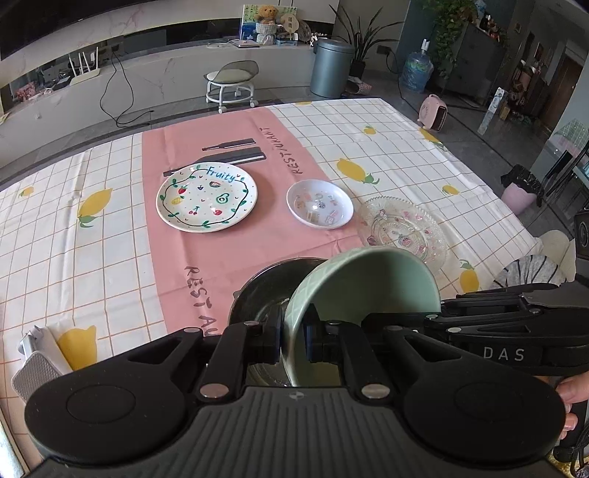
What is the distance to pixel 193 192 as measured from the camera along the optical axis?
0.381 metres

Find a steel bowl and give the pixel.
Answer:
(265, 291)

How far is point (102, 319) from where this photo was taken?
0.251 metres

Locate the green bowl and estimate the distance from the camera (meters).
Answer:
[353,291], 0.169 meters

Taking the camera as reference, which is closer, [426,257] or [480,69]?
[426,257]

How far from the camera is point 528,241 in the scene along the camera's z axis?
1.479ft

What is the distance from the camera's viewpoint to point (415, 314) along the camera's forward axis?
0.499 feet

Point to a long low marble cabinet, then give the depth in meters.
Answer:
(166, 70), 1.218 meters

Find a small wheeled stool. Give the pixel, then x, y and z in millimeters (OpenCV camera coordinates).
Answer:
(229,82), at (-353, -878, 1265)

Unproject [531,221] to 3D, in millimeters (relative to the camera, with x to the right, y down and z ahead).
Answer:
(1434, -146, 1204)

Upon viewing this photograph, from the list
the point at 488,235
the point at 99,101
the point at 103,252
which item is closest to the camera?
the point at 103,252

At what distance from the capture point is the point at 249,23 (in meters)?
1.368

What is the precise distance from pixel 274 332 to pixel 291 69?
1.908m

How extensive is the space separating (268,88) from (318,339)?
1888mm

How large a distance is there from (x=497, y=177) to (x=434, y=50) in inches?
61.92

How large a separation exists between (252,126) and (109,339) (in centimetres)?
46.9

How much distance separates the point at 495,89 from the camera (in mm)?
2503

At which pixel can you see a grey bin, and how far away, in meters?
[331, 68], 1.489 meters

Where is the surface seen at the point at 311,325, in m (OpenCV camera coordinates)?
(0.007, 0.034, 0.114)

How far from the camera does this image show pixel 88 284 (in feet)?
0.894

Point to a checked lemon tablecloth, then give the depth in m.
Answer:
[386, 147], 0.549 m

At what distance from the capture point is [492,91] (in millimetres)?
2522
